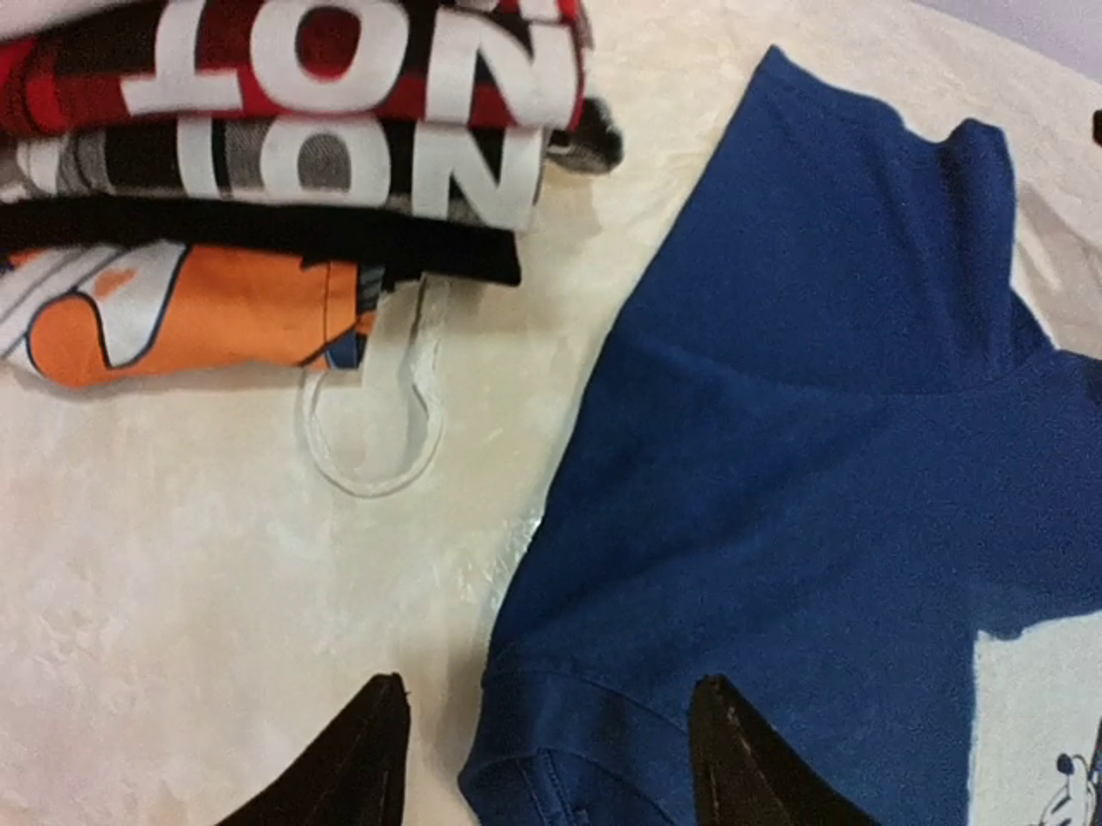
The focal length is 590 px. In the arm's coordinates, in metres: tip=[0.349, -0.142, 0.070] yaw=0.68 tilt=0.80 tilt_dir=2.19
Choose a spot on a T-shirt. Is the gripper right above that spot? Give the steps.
T-shirt: at (823, 498)
Going straight down, the gripper lands at: (532, 673)
Error right in the picture ≈ 0.096 m
Error up in the picture ≈ 0.051 m
Picture right, in the arm's axes = (cos(yaw), sin(yaw)) = (cos(0.68), sin(0.68)) = (0.778, 0.629)
Picture up, in the arm's axes = (-sin(yaw), cos(yaw)) = (-0.629, 0.778)
Move = error right × picture right + error up × picture up = 0.096 × (0.778, 0.629) + 0.051 × (-0.629, 0.778) = (0.043, 0.100) m
New position = tip + move = (0.349, -0.142) + (0.043, 0.100) = (0.392, -0.042) m
Length of the move = √(0.043² + 0.100²) = 0.109 m
Lined up (within 0.02 m)? 0.109 ≥ 0.02, so no
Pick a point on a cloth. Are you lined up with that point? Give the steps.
Cloth: at (450, 172)
Going straight down, the gripper lands at: (532, 673)
Error right in the picture ≈ -0.025 m
Error up in the picture ≈ 0.118 m
Picture right, in the arm's axes = (cos(yaw), sin(yaw)) = (cos(0.68), sin(0.68)) = (0.778, 0.629)
Picture up, in the arm's axes = (-sin(yaw), cos(yaw)) = (-0.629, 0.778)
Move = error right × picture right + error up × picture up = -0.025 × (0.778, 0.629) + 0.118 × (-0.629, 0.778) = (-0.094, 0.076) m
New position = tip + move = (0.349, -0.142) + (-0.094, 0.076) = (0.255, -0.066) m
Length of the move = √((-0.094)² + 0.076²) = 0.121 m
Lined up (within 0.02 m)? 0.121 ≥ 0.02, so no
